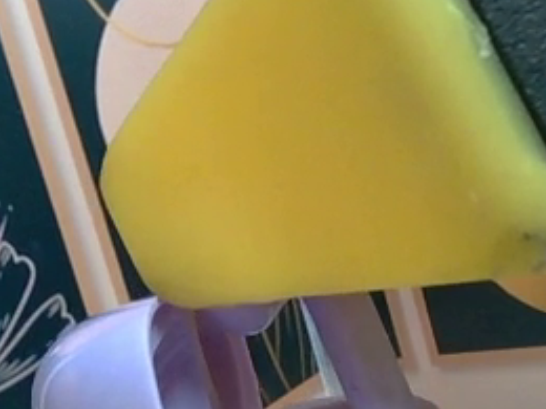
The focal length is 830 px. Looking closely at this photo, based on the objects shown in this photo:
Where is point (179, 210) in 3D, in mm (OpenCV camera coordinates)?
(-8, 1, 71)

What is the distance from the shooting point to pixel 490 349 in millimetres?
773

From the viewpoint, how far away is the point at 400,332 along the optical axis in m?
0.832

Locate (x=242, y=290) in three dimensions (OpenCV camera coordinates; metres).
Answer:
(-0.002, 0.007, 0.070)

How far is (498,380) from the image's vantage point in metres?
0.773

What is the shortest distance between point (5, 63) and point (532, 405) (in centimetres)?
54.1

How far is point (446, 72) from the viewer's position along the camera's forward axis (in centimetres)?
5.3

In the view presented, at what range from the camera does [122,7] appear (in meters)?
0.737

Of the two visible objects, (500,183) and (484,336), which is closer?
(500,183)

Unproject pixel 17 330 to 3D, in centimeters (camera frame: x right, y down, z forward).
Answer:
(-18.0, 9.0, 60.5)

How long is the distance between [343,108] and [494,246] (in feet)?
0.047

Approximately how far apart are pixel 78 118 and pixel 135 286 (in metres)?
0.141

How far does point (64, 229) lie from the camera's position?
65.0 cm

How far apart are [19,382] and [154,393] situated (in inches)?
22.25

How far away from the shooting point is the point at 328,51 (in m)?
0.057

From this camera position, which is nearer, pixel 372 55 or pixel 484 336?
pixel 372 55

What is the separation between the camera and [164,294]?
0.075m

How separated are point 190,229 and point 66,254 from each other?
1.957ft

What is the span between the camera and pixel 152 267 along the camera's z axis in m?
0.075
